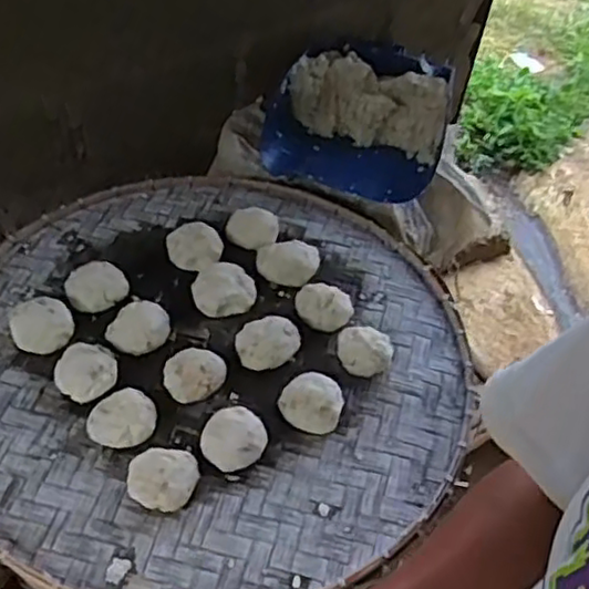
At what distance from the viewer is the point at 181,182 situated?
4.047 feet

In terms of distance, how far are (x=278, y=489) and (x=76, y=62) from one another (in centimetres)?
71.2

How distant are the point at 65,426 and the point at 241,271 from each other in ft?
1.06

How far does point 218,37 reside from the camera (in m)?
1.21

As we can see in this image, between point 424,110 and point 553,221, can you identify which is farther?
point 553,221

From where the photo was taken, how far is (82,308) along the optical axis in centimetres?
101.8

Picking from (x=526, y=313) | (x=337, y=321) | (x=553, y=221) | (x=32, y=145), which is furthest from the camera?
(x=553, y=221)

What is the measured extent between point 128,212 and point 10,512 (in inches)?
21.16

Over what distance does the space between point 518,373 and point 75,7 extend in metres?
0.90

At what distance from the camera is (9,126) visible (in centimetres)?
110.9

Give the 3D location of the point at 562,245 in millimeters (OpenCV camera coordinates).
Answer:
(854, -157, 2329)

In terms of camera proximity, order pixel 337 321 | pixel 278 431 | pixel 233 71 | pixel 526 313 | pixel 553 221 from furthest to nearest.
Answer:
pixel 553 221 → pixel 526 313 → pixel 233 71 → pixel 337 321 → pixel 278 431

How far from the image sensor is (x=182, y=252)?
1.07m

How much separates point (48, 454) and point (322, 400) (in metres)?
0.34

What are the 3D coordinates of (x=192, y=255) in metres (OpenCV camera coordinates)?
(-0.152, -0.058, 1.072)

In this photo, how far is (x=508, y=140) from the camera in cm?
247.7

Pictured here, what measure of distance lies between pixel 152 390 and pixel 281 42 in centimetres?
71.7

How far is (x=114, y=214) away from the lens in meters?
1.18

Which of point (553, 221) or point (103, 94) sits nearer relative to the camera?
point (103, 94)

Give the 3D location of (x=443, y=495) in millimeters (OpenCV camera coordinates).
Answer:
(181, 245, 884)

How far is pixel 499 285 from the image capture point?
2027mm

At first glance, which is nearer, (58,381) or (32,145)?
(58,381)

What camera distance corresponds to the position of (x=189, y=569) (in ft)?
2.58
